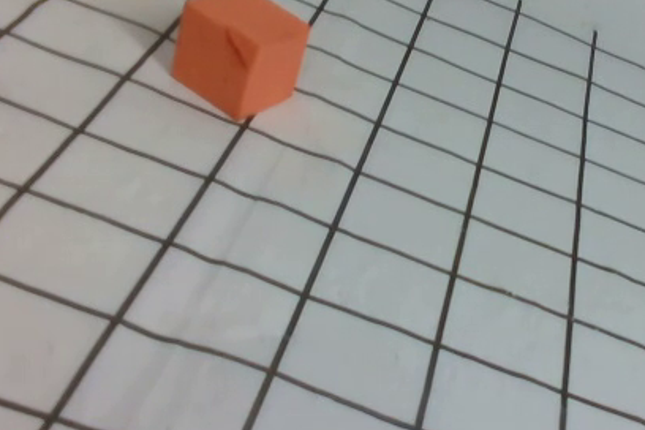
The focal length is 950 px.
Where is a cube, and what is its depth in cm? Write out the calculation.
Pixel: (241, 45)
Endpoints: (182, 15), (294, 86)
Span in the image = sqrt((294 - 182)^2 + (86 - 15)^2) = 133 px
Real span ≈ 4.4 cm
Distance = focal length * real span / span in the image = 950 * 4.4 / 133 = 31.4 cm
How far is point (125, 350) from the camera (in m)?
0.244
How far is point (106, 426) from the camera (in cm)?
22.7
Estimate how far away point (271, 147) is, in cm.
32.1
